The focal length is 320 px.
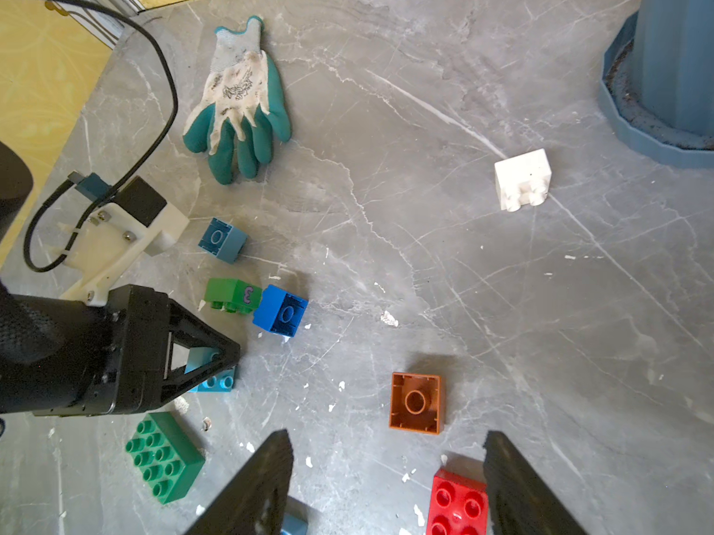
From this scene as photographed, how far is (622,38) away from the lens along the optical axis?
0.225m

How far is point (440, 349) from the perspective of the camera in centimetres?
22.5

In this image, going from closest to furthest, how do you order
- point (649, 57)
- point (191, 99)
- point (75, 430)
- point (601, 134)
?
point (649, 57) < point (601, 134) < point (75, 430) < point (191, 99)

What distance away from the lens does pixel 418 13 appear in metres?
0.334

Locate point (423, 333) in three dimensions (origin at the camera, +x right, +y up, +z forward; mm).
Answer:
(50, -46, 233)

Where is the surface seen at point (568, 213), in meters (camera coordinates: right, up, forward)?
(0.151, 0.036, 0.217)

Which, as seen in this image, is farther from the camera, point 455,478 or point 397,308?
point 397,308

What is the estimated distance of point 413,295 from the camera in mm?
245

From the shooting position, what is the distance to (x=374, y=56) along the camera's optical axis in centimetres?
34.0

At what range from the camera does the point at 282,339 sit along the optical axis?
0.279 meters

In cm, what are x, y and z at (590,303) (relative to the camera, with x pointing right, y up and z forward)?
(15.1, -2.2, 19.6)

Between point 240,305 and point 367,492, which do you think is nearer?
point 367,492

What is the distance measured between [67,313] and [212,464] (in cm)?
15.9

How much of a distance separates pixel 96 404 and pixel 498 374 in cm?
23.9

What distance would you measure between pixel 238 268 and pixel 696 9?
14.04 inches

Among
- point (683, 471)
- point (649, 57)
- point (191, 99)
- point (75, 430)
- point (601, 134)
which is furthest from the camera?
point (191, 99)

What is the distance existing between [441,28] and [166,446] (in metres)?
0.433

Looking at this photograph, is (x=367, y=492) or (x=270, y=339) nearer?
(x=367, y=492)

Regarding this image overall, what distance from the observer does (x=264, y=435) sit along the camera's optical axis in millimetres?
260

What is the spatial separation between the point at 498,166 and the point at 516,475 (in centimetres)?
19.0

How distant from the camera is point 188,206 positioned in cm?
38.4

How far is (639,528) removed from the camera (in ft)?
0.516

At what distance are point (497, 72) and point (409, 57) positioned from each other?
0.299ft
